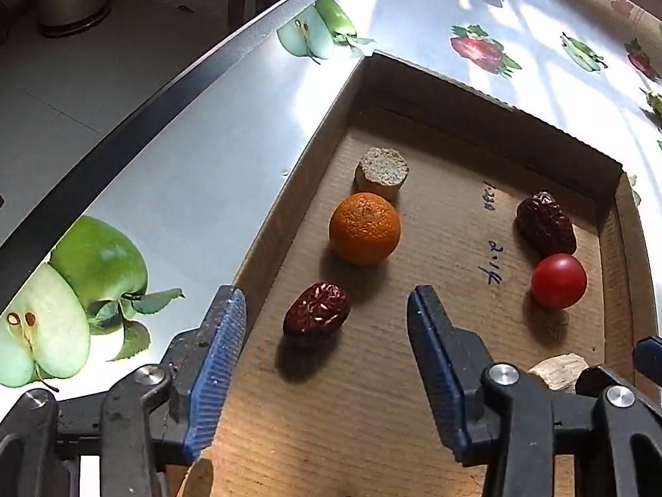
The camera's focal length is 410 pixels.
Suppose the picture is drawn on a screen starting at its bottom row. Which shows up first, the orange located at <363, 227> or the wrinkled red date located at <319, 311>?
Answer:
the wrinkled red date
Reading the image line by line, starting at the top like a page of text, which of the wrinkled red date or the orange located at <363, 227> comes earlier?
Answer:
the orange
